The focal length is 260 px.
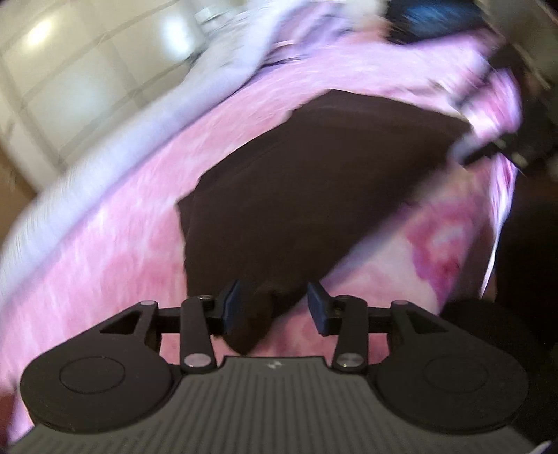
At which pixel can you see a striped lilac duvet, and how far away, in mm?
(115, 139), 702 mm

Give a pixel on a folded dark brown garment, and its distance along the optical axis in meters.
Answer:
(314,182), 0.260 meters

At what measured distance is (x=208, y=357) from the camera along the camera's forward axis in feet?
0.208

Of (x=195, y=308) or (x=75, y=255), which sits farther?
(x=75, y=255)

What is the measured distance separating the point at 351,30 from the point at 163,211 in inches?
43.32

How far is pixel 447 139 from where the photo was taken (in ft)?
0.726

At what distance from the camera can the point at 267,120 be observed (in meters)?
0.503

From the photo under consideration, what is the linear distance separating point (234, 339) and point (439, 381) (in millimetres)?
162

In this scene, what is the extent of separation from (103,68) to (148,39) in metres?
0.359

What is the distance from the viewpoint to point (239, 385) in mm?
53

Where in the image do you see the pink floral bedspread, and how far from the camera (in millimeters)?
(104,244), 472 millimeters

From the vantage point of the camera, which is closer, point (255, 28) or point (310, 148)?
point (310, 148)

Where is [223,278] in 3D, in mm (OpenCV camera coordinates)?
(-47, 44, 222)

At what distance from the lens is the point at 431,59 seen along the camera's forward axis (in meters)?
0.419

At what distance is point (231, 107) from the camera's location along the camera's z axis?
709 mm

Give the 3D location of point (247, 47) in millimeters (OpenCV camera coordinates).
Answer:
(-112, -658, 784)

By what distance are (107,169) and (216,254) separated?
642 mm

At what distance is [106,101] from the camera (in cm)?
130.9

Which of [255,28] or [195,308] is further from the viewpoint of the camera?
[255,28]

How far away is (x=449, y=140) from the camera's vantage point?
0.719 feet
